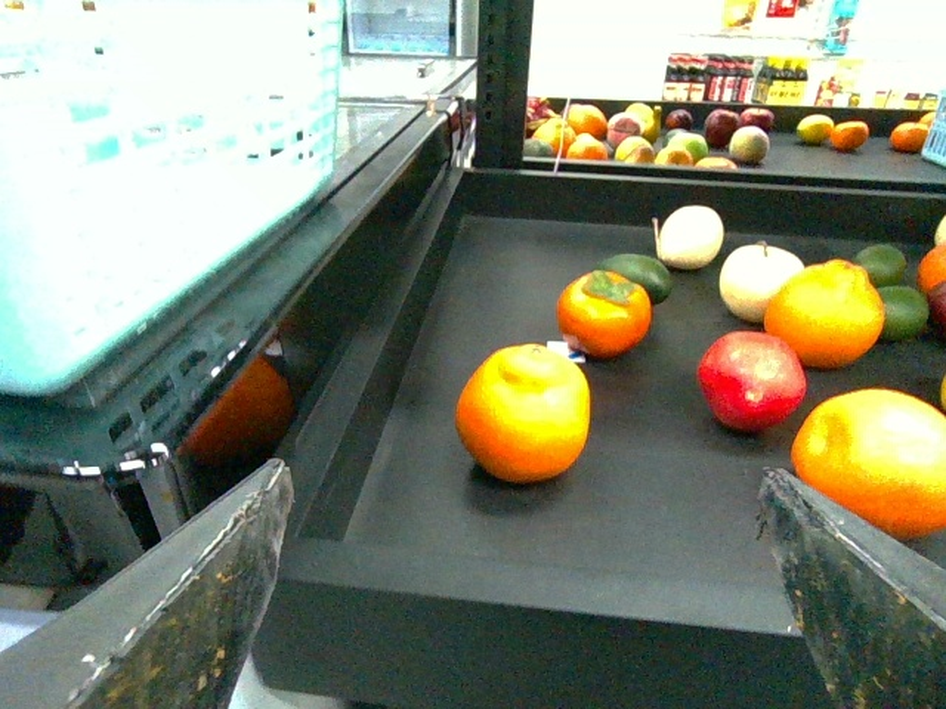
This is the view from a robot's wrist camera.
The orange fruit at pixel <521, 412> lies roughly 288 millimetres from the fingertips.
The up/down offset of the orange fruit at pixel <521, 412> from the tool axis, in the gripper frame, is 154 millimetres down.
